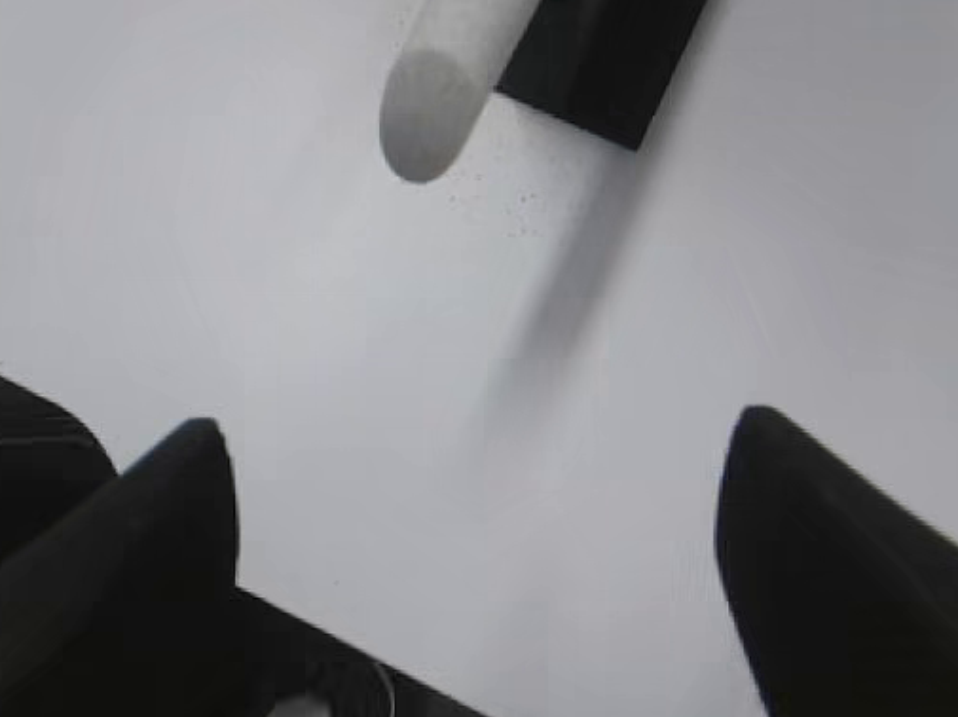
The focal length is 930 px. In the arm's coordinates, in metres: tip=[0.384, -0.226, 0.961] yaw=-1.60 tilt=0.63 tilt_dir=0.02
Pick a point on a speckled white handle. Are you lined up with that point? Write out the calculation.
Speckled white handle: at (473, 23)
Where the gripper would land if it went straight down: (495, 485)
Gap right in the image ~ -0.001 m
Gap up in the image ~ 0.084 m
Image right, in the arm's axes = (cos(yaw), sin(yaw)) = (cos(-1.60), sin(-1.60)) = (-0.029, -1.000)
Image up, in the arm's axes = (-sin(yaw), cos(yaw)) = (1.000, -0.029)
Move = gap right * image right + gap up * image up = -0.001 * (-0.029, -1.000) + 0.084 * (1.000, -0.029) = (0.084, -0.001) m
Goal = tip + move = (0.384, -0.226) + (0.084, -0.001) = (0.468, -0.227) m
Distance to move = sqrt(0.084**2 + (-0.001)**2) = 0.084 m
Lined up (within 0.02 m)? 0.084 >= 0.02, so no
